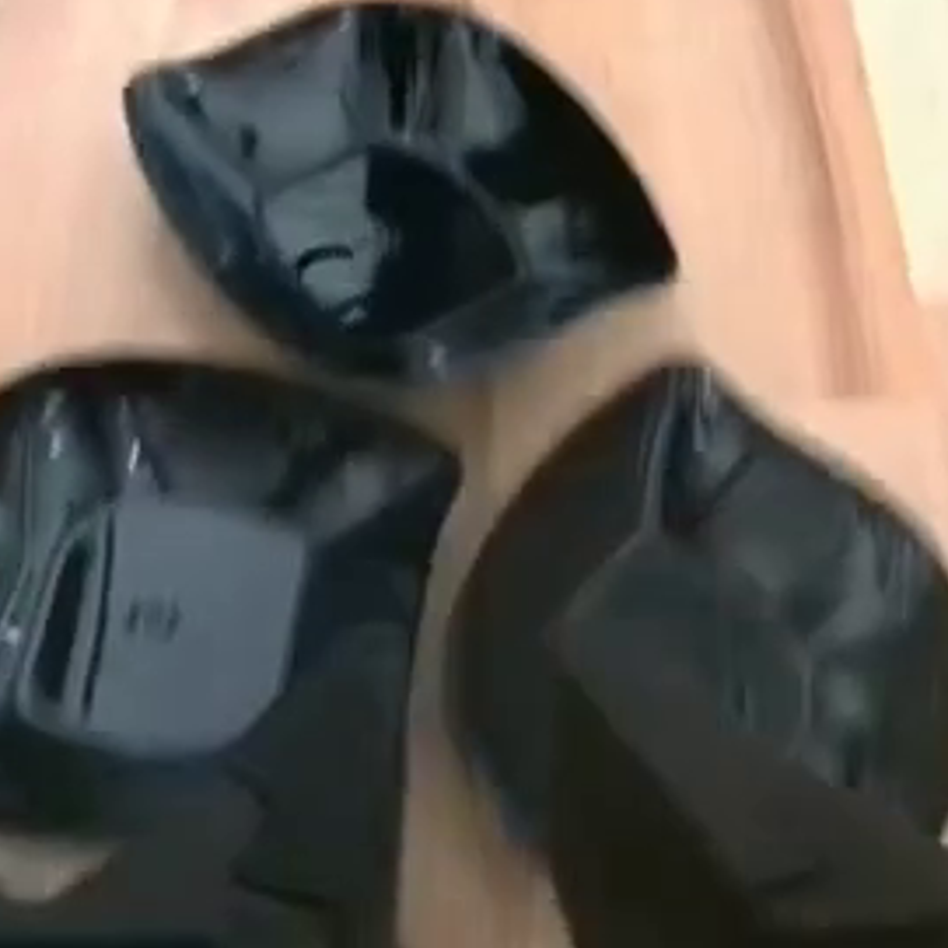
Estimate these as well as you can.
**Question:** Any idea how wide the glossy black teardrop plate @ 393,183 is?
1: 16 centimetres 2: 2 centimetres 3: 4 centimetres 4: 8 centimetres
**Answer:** 4

